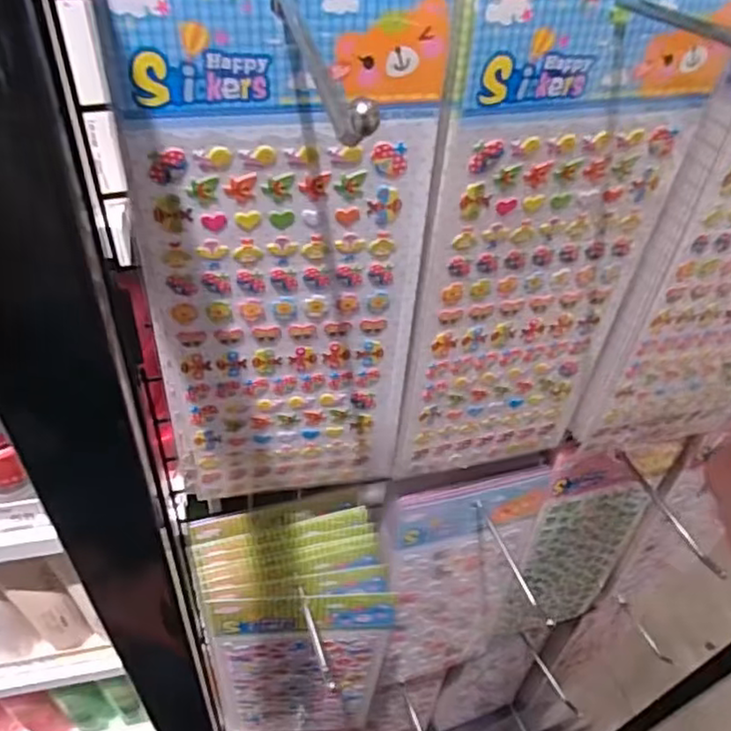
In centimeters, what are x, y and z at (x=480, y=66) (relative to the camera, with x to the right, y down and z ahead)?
(3.6, -9.3, 21.3)

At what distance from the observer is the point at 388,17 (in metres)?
0.20

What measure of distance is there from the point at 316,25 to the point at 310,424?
0.17 meters

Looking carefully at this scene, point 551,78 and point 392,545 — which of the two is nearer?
point 551,78

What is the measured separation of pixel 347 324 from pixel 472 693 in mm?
576

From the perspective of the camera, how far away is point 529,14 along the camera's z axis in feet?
0.68

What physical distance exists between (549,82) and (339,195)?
78mm

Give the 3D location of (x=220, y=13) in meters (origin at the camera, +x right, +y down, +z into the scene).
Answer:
(-0.040, -0.096, 0.187)

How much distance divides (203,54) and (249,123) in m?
0.02

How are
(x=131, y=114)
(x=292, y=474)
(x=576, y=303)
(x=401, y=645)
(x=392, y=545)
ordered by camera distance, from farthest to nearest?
1. (x=401, y=645)
2. (x=392, y=545)
3. (x=292, y=474)
4. (x=576, y=303)
5. (x=131, y=114)

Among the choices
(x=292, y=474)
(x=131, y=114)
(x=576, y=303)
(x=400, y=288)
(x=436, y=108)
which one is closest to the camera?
(x=131, y=114)

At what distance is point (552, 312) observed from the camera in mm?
302

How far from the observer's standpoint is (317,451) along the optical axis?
0.32 metres

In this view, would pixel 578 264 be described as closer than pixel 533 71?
No

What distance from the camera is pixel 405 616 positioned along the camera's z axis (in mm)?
464

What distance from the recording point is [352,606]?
34.2 cm

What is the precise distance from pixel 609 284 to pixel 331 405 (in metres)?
0.14

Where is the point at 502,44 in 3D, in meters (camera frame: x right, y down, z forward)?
(0.042, -0.099, 0.212)

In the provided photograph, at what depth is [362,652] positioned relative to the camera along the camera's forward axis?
38.6cm

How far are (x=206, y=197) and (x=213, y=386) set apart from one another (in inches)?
3.45

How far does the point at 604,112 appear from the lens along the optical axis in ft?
0.79

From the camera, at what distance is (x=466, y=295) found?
278mm
